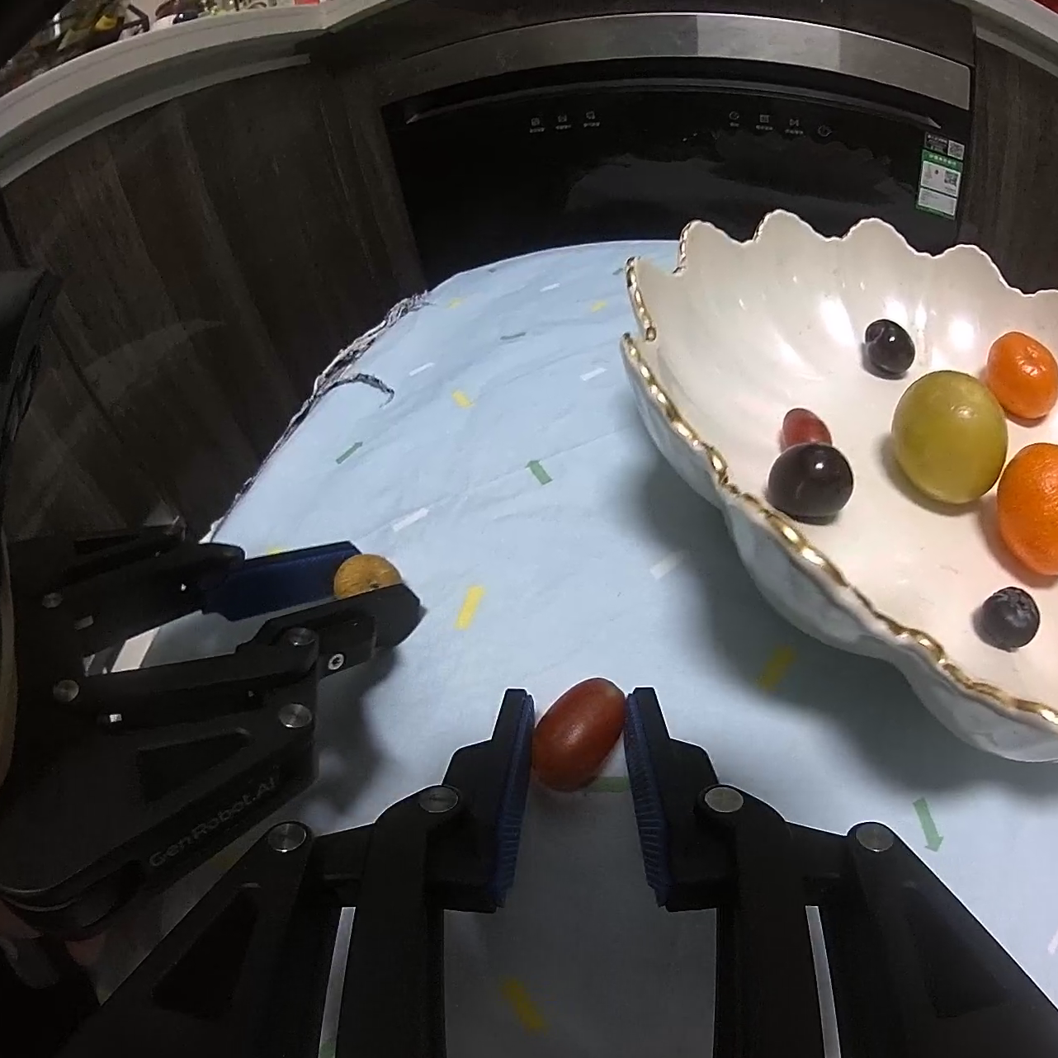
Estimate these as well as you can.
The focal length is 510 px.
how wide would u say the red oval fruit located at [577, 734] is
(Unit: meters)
0.019 m
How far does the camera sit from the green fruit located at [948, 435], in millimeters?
133 mm
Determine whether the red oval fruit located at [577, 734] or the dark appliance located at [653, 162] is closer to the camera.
the red oval fruit
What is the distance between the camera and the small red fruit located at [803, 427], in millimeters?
167 mm
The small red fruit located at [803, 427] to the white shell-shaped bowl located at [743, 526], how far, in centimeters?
10.0 cm
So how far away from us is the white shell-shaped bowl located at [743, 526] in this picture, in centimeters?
9.1 cm
